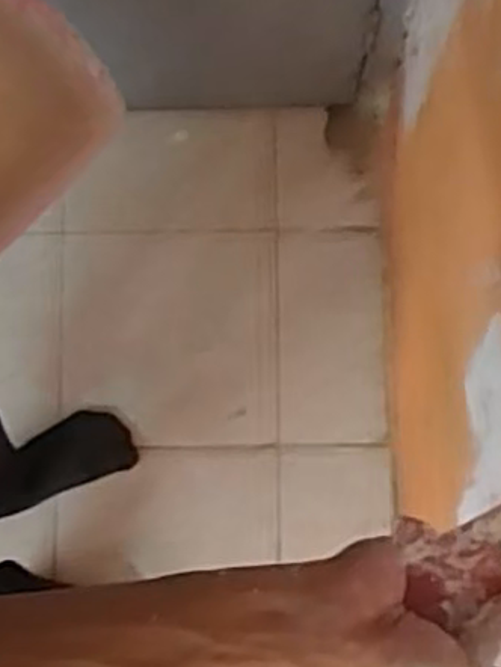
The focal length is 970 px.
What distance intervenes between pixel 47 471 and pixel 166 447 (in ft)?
0.51

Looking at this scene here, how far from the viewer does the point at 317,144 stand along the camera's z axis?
4.347ft

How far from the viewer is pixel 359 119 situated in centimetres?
131.6

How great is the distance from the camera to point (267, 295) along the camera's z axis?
4.244ft

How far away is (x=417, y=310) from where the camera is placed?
3.448 feet

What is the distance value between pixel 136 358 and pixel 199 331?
92mm

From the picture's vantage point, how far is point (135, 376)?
4.232ft

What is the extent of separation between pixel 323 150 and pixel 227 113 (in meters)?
0.15

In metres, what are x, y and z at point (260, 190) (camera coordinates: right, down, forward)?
(0.013, -0.197, 1.318)

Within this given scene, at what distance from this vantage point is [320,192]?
4.313ft

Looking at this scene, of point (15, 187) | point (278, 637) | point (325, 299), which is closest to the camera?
point (278, 637)

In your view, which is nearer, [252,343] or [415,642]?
[415,642]

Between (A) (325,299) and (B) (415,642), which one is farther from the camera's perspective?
(A) (325,299)

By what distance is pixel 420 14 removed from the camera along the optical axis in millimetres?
988

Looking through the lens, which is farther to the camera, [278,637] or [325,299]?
[325,299]

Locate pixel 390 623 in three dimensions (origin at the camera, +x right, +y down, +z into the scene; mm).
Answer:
(61, 126, 430)

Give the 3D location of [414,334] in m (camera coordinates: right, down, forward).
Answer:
(0.179, 0.000, 1.057)

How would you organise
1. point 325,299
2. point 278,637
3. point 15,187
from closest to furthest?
1. point 278,637
2. point 15,187
3. point 325,299

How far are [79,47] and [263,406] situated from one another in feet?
2.61

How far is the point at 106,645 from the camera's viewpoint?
0.41 meters

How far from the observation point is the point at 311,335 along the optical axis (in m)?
1.28

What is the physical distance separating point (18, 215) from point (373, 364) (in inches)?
29.76

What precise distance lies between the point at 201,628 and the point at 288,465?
2.819 ft
